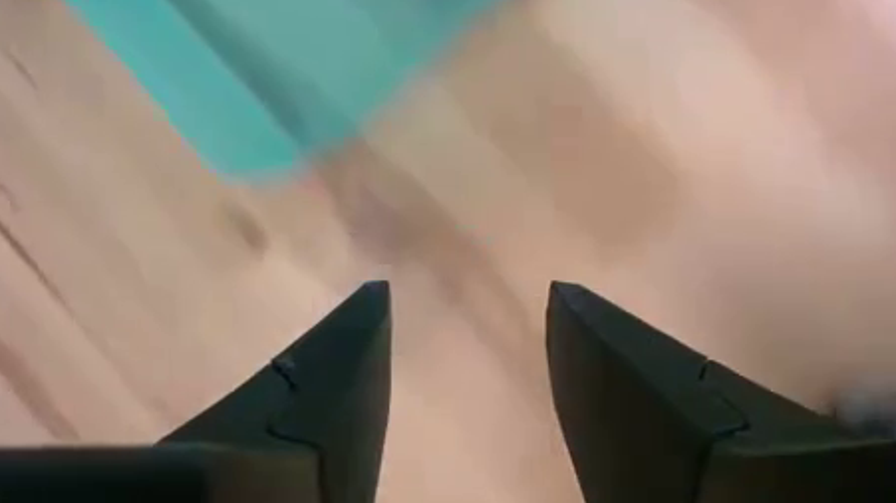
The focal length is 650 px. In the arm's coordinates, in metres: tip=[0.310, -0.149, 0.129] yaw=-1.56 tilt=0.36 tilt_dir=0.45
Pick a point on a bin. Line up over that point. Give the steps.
Bin: at (185, 30)
Going straight down, the gripper lands at: (506, 239)
Gap right in the picture ≈ -0.127 m
Gap up in the picture ≈ 0.082 m
Picture right, in the arm's axes = (cos(yaw), sin(yaw)) = (cos(-1.56), sin(-1.56)) = (0.011, -1.000)
Picture up, in the arm's axes = (-sin(yaw), cos(yaw)) = (1.000, 0.011)
Move = gap right * picture right + gap up * picture up = -0.127 * (0.011, -1.000) + 0.082 * (1.000, 0.011) = (0.081, 0.128) m
New position = tip + move = (0.310, -0.149) + (0.081, 0.128) = (0.391, -0.021) m
Distance to move = sqrt(0.081^2 + 0.128^2) = 0.151 m
Lined up before moving (within 0.02 m)? 0.151 >= 0.02, so no
